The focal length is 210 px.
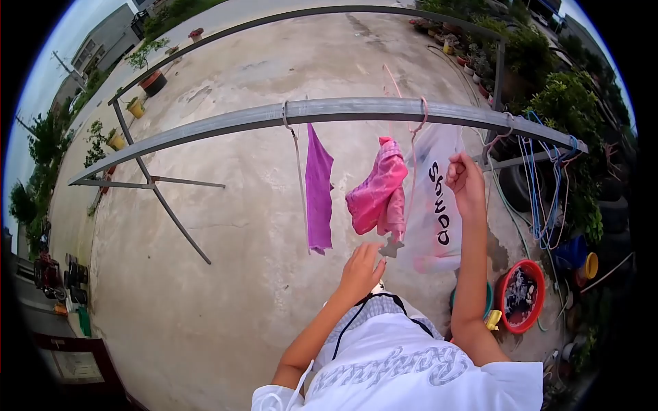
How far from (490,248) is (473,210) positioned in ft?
4.845

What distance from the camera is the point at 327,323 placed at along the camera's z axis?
36.2 centimetres

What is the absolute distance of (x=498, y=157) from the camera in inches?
61.92

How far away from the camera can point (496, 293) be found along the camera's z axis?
3.462 ft

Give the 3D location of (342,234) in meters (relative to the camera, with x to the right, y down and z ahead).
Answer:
(0.123, 0.213, 1.439)

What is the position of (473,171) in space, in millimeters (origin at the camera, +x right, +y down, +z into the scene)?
(240, -51, 276)

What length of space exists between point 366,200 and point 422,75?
2.477m

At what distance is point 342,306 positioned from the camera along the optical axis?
36.2 cm

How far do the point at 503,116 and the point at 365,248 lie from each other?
35.3 cm

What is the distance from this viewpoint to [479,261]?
0.275 meters

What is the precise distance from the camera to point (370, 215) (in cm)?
55.3

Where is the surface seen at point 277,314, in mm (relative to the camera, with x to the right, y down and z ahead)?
(-328, 763, 1286)

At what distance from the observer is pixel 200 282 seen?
144.9cm

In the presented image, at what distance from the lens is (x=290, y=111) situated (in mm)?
249

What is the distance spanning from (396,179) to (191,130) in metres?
0.404

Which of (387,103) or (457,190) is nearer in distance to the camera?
(387,103)

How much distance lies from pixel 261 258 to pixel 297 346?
121.3 centimetres

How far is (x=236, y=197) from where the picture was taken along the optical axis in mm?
1678

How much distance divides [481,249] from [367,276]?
21.4 centimetres
